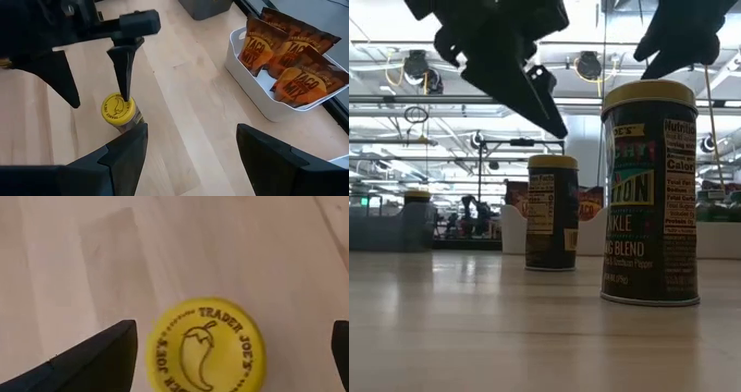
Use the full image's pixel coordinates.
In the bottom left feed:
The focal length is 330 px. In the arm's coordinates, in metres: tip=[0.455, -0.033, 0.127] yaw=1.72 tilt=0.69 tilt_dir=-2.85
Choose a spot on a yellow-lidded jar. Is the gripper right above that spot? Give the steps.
Yellow-lidded jar: pixel (206, 356)
Where the gripper would land: (238, 347)
Offset right in the picture ≈ -0.013 m
Offset up in the picture ≈ -0.003 m
Picture right, in the arm's axes = (cos(yaw), sin(yaw)) = (cos(1.72), sin(1.72)) = (-0.149, 0.989)
Picture up, in the arm's axes = (-sin(yaw), cos(yaw)) = (-0.989, -0.149)
Move = offset right × picture right + offset up × picture up = -0.013 × (-0.149, 0.989) + (-0.003) × (-0.989, -0.149) = (0.005, -0.012) m
Goal = tip + move = (0.455, -0.033) + (0.005, -0.012) = (0.460, -0.045) m
Length of the move = √(0.005² + (-0.012)²) = 0.013 m
Lined up (within 0.02 m)? 0.013 < 0.02, so yes
